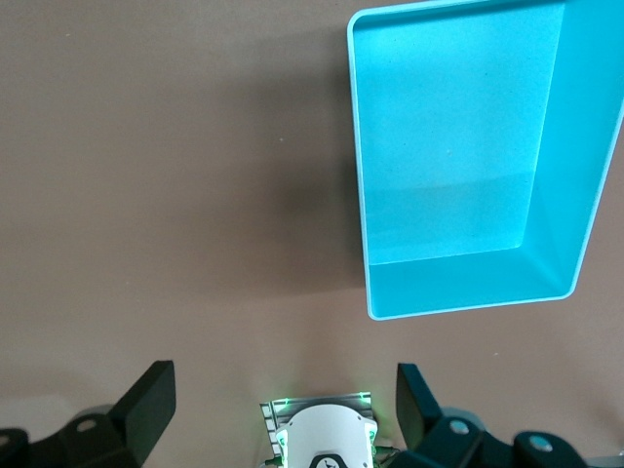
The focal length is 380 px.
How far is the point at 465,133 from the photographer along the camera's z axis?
1.438 feet

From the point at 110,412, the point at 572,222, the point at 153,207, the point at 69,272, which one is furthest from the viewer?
the point at 69,272

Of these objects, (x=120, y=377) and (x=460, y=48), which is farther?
(x=120, y=377)

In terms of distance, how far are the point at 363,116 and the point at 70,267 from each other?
0.439 metres

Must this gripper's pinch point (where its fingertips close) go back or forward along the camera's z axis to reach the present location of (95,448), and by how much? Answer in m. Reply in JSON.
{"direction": "back", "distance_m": 0.067}

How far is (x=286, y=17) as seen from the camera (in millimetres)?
376

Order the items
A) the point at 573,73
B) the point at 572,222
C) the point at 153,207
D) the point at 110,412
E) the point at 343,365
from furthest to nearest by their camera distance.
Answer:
1. the point at 343,365
2. the point at 153,207
3. the point at 572,222
4. the point at 573,73
5. the point at 110,412

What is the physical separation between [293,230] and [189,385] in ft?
1.158

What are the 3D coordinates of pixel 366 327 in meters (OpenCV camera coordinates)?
(0.080, 0.142, 0.585)

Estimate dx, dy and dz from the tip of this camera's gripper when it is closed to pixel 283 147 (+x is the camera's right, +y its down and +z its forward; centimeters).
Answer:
(-2.6, -16.3, 27.9)

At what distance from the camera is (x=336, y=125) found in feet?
1.414

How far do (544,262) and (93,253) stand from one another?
58.9cm

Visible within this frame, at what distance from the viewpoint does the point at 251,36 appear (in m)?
0.383

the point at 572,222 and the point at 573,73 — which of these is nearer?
the point at 573,73

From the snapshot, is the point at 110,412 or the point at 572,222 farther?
the point at 572,222

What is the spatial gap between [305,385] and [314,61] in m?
0.509

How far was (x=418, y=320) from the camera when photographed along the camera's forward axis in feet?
1.908

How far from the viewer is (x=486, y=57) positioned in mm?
397

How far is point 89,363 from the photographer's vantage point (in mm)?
607

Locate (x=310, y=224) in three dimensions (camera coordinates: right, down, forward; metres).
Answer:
(-0.005, -0.014, 0.494)

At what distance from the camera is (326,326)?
0.581m

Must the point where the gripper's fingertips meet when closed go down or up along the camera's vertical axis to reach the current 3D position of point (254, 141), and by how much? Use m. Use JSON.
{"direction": "up", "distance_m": 0.169}

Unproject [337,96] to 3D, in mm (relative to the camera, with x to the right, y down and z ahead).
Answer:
(26, -154, 415)

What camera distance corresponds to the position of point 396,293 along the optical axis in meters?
0.472

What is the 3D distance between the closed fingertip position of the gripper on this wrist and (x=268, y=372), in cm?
50.1

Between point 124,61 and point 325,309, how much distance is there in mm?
403

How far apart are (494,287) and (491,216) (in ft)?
0.313
